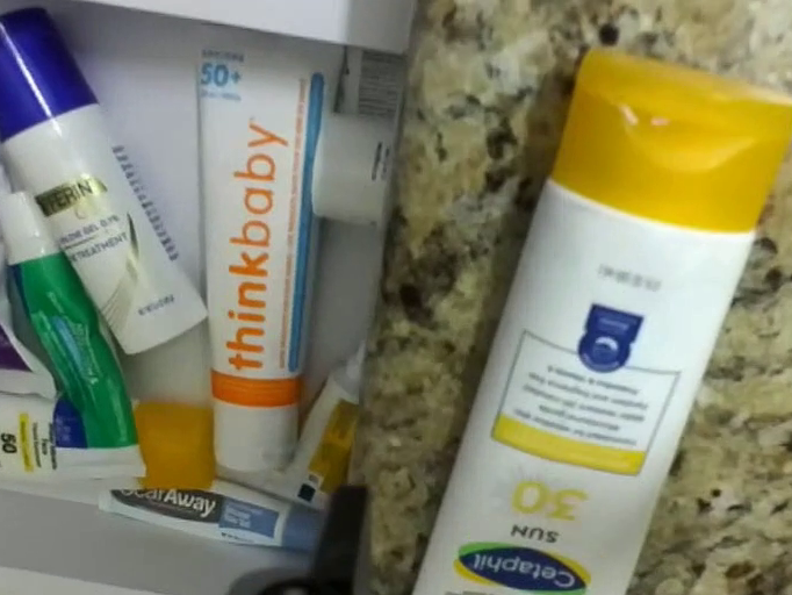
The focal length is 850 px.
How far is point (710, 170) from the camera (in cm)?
16.1
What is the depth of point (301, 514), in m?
0.37
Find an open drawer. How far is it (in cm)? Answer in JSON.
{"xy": [34, 540], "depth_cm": 36.7}
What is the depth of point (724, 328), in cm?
20.7
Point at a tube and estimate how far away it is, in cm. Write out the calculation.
Location: (584, 395)
Edges: (496, 332), (696, 397)
Size in the image = √((696 - 496)² + (397 - 332)²) = 210 px
True size ≈ 4.7 cm
Depth = focal length × true size / size in the image = 850 × 4.7 / 210 = 19.0 cm
